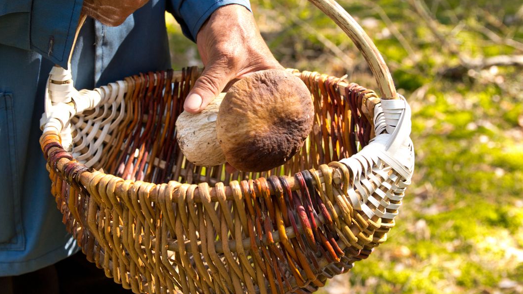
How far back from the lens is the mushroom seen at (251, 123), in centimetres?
Close to 78.5 cm.
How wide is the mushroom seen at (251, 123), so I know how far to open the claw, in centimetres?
Around 9.4 cm across.
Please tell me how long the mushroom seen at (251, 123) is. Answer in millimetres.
close to 140 mm
